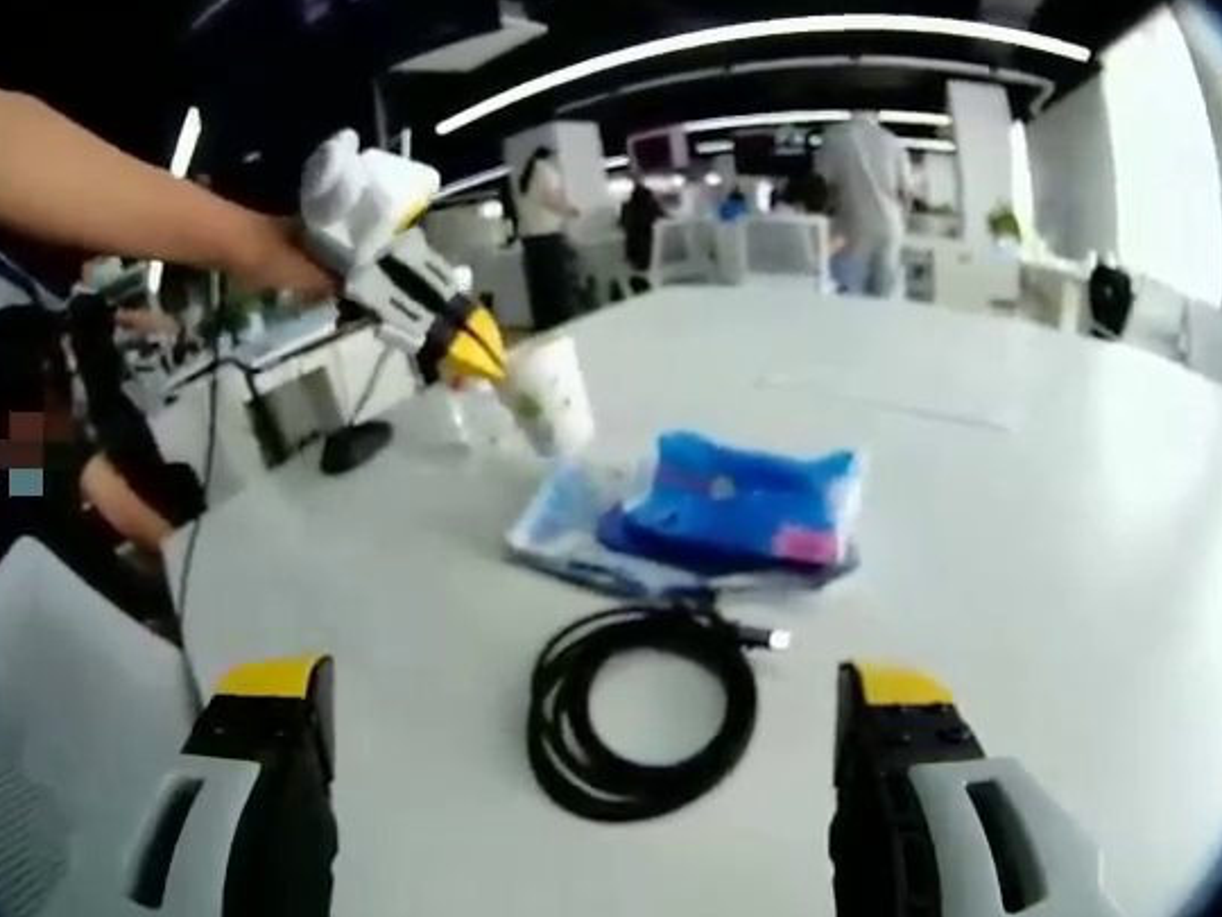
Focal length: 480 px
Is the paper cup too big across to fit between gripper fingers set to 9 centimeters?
no

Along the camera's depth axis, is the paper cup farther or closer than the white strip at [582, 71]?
closer

